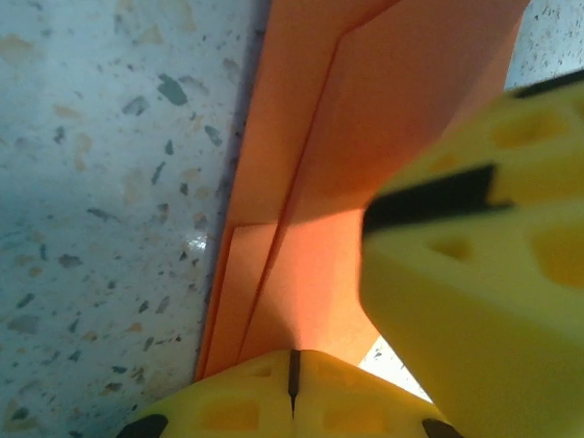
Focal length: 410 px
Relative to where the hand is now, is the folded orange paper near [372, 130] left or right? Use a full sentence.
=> Aligning the TCP with the folded orange paper near [372, 130] requires a shift to the right.
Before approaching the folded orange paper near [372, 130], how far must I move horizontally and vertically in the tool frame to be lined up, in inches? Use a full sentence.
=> The in-plane displacement from the gripper axis to the folded orange paper near [372, 130] amounts to 0.7 in to the right and 2.0 in up.
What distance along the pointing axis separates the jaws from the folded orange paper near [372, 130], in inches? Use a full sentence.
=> The fingertips would draw level with the folded orange paper near [372, 130] after a forward move of 0.8 in.
